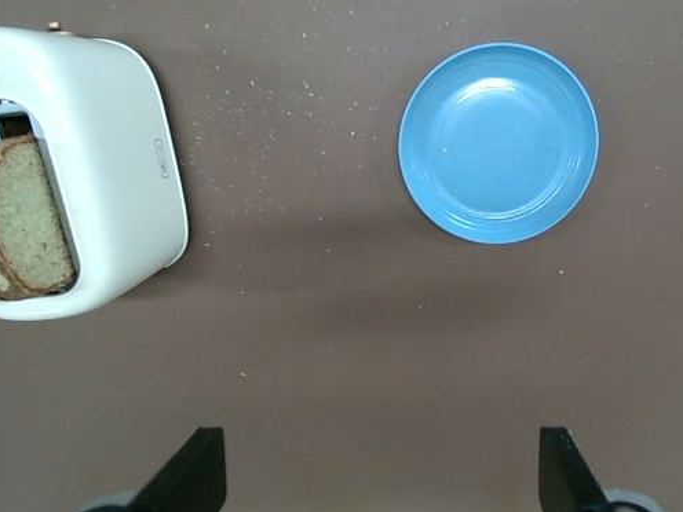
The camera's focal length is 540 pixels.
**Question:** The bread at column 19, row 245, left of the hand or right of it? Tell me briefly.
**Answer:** Hmm, left.

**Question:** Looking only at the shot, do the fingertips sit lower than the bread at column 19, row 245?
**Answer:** Yes.

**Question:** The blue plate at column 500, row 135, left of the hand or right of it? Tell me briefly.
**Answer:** Hmm, right.

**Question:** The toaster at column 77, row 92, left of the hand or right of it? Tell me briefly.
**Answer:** Hmm, left.

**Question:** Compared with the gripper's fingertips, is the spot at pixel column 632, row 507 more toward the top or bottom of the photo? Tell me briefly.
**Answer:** The spot at pixel column 632, row 507 is closer to the bottom edge than the gripper's fingertips.

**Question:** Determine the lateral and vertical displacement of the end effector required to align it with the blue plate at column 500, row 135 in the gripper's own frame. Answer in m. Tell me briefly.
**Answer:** Shift 0.09 m to the right and 0.13 m up.

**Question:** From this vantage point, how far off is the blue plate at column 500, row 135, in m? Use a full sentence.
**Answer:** The camera is 0.54 m from the blue plate at column 500, row 135.

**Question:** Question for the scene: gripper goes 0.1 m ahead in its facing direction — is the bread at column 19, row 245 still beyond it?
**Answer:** yes

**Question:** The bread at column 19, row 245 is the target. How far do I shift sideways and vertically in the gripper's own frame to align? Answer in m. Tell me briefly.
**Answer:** Shift 0.26 m to the left and 0.04 m up.

